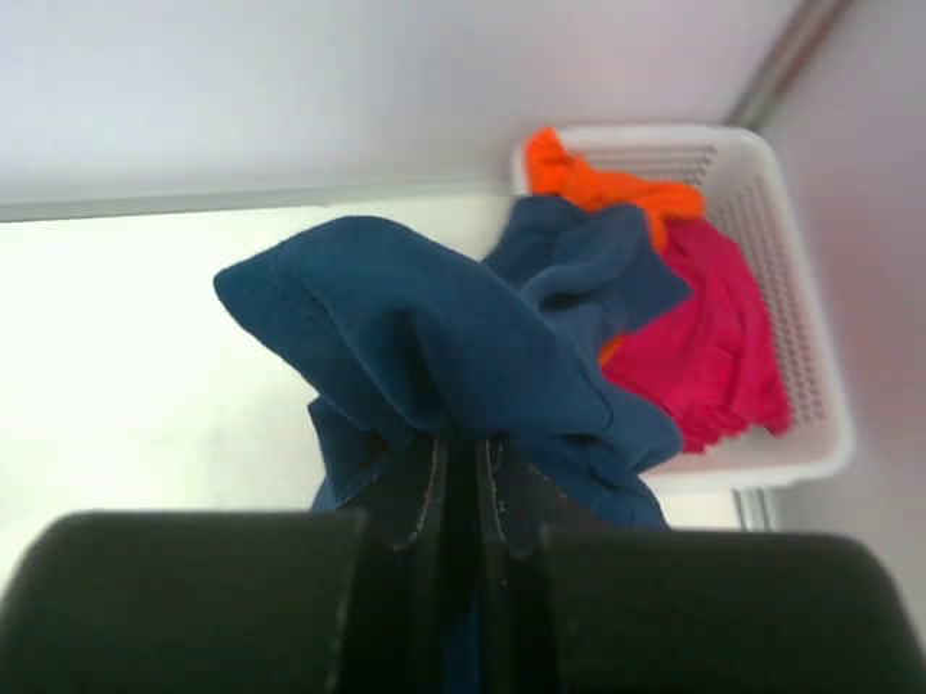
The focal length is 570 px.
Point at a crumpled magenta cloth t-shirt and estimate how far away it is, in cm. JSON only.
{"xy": [709, 349], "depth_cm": 53.4}
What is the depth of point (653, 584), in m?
0.031
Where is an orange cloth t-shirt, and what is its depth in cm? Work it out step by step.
Pixel: (608, 187)
Opposite edges: (525, 156), (677, 219)
Apparent size = sqrt((677 - 525)^2 + (219 - 156)^2) = 165 px
Actual size: about 17.0 cm
Distance from the camera = focal length * actual size / apparent size = 570 * 17.0 / 165 = 58.7 cm
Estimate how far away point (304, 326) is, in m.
0.126
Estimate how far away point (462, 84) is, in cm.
55.2
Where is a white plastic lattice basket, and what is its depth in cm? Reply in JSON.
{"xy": [810, 363], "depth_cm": 51.6}
